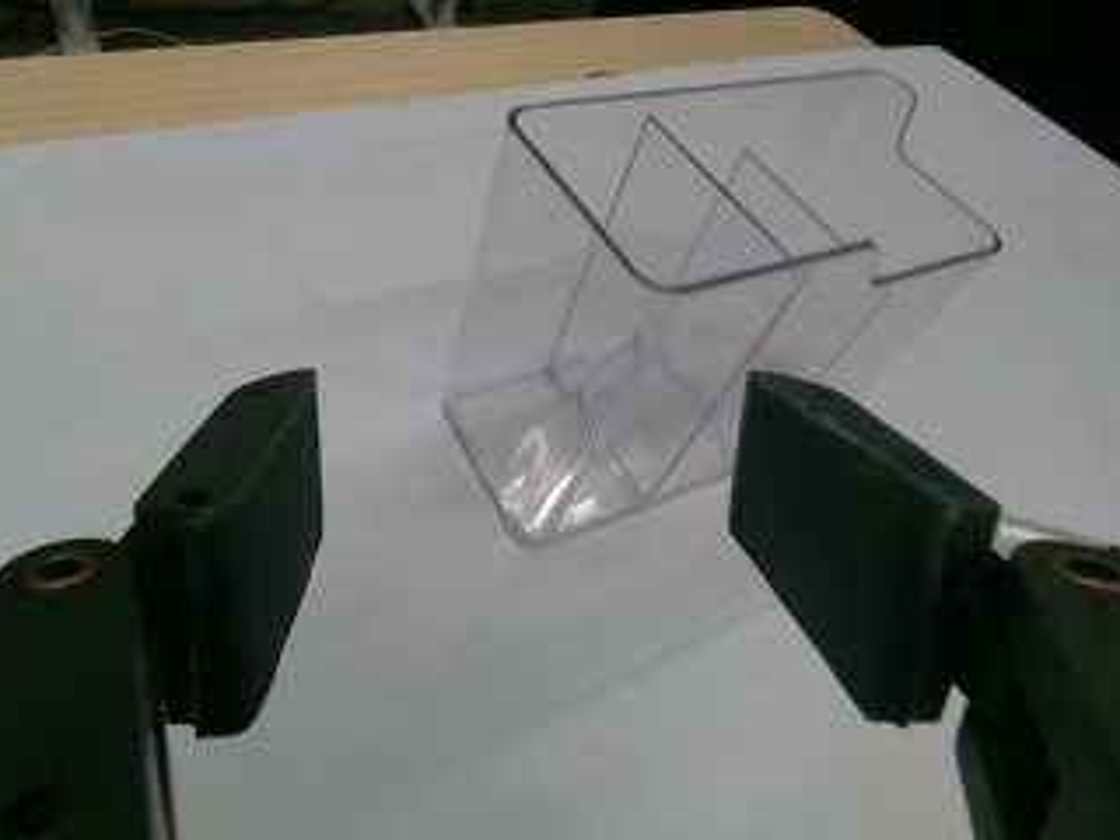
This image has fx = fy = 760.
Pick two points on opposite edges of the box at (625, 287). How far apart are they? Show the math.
Real size ≈ 15.3 cm
Opposite edges: (447, 394), (910, 118)
Size in pixels = √((910 - 447)² + (394 - 118)²) = 539 px
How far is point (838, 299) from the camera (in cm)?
17.3
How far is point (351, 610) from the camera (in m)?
0.20
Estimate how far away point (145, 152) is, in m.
0.29
